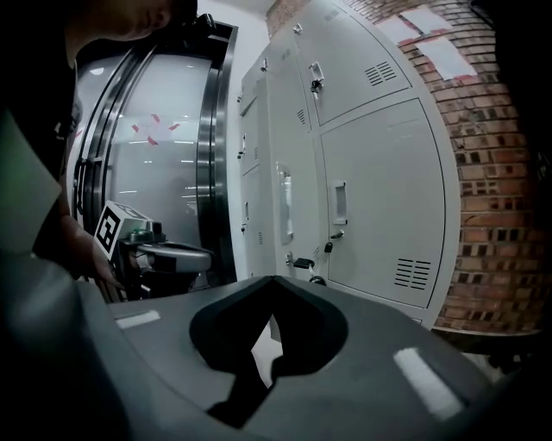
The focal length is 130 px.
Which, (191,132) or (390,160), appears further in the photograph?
(191,132)

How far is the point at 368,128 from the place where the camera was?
0.216 m

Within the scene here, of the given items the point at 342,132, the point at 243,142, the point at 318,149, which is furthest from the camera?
the point at 243,142

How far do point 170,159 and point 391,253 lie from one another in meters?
1.253

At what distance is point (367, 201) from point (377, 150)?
112 millimetres

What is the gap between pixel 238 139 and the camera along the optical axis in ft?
2.731

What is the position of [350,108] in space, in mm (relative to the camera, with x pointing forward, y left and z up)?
(236, -182, 266)

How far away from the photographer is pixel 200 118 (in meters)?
0.839

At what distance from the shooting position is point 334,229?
318mm

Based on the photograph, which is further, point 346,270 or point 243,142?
point 243,142

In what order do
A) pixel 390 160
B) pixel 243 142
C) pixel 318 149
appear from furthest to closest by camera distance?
pixel 243 142 → pixel 318 149 → pixel 390 160

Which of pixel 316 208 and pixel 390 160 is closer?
pixel 390 160

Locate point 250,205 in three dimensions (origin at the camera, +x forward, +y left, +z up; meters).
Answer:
(0.719, 0.143, 0.069)

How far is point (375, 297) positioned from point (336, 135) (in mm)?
403

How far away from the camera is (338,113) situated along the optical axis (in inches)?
10.43

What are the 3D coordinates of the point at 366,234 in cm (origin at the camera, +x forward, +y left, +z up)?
(25.0, -19.9, -3.7)

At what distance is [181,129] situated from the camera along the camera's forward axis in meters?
0.783

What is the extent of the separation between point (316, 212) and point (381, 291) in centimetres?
26.1

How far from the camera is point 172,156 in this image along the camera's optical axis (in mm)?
765

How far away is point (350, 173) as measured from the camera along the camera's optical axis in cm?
26.9

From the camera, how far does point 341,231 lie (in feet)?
0.980

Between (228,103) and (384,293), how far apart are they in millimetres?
1333

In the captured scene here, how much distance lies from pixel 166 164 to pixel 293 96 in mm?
939
